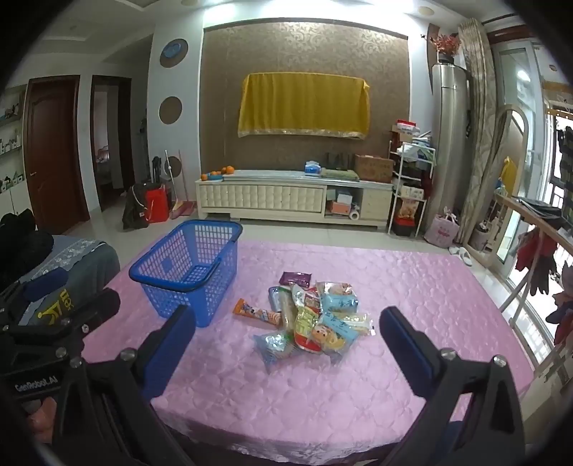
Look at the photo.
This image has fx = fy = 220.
> Am I right that pixel <228, 213> is closer to the camera than the crinkly foil snack packets at <311, 318>, or not? Return a boolean.
false
> For this image, determine the depth of pixel <310, 429>.
Approximately 0.218 metres.
> Pick the farther one: pixel <243, 97> or the pink quilted tablecloth at <322, 386>.
Pixel <243, 97> is the farther one.
> Can you tell if pixel <218, 366> is closer to the camera than pixel <403, 297>? Return a boolean.
true
> Report the depth value at pixel <255, 229>.
Roughly 1.680 metres from the viewpoint.
